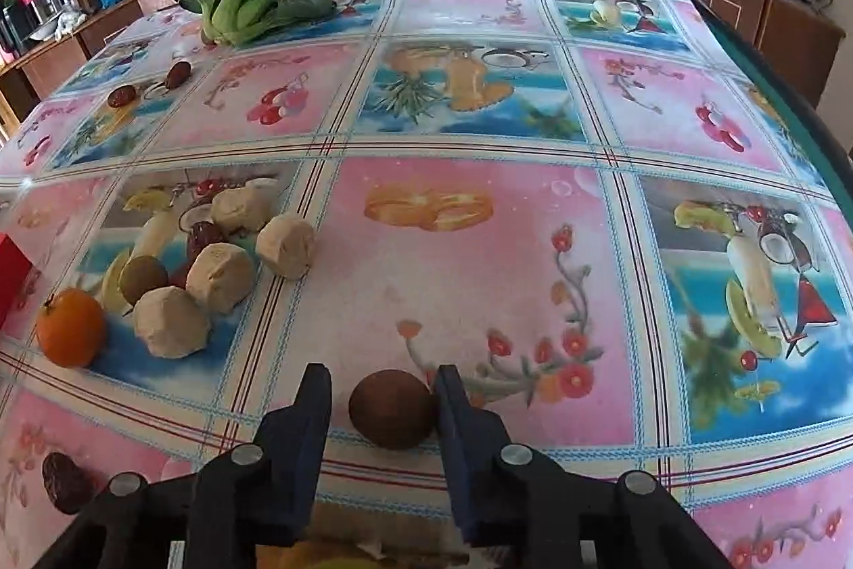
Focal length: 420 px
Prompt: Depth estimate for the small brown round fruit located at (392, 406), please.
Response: 11.1 cm

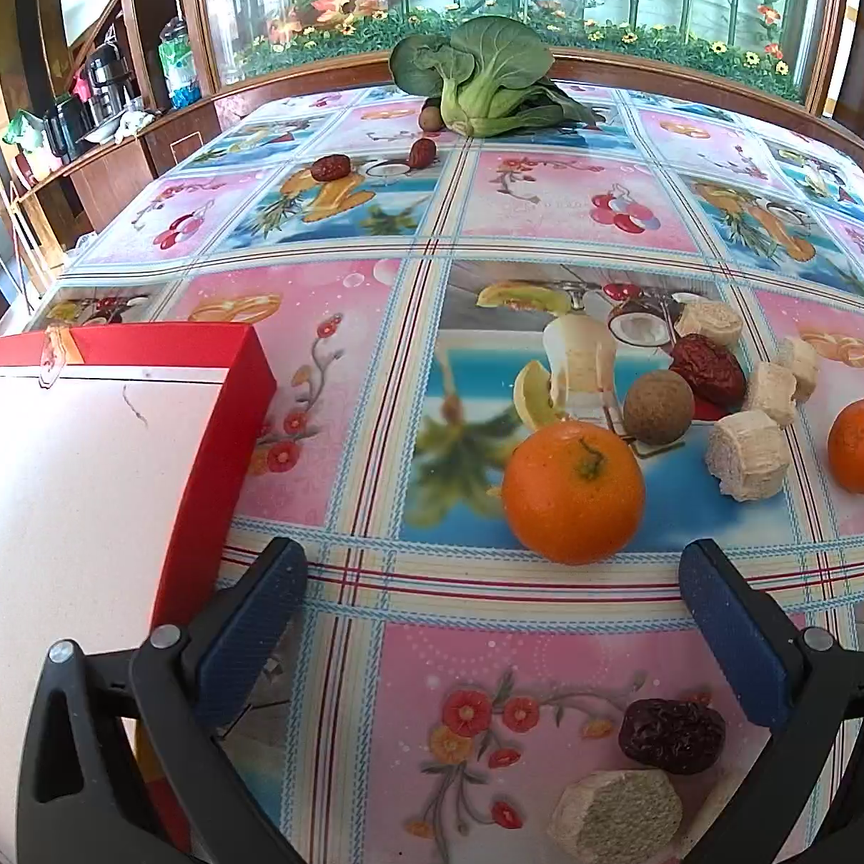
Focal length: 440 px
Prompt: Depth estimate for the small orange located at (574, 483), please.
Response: 9.6 cm

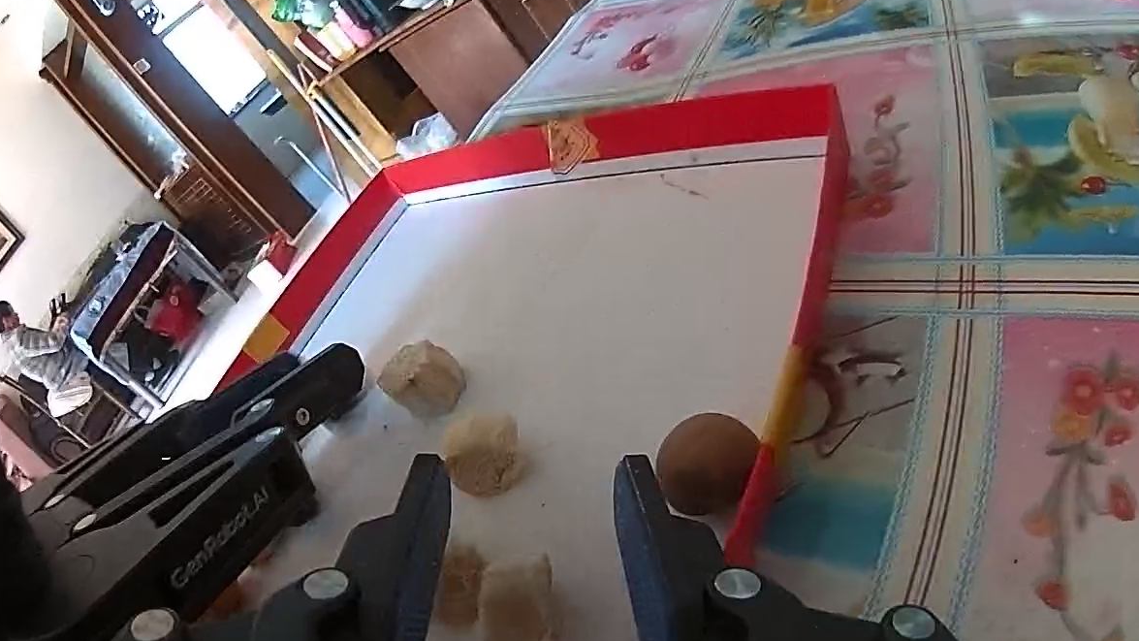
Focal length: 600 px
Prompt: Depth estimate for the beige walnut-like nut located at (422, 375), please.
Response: 20.2 cm

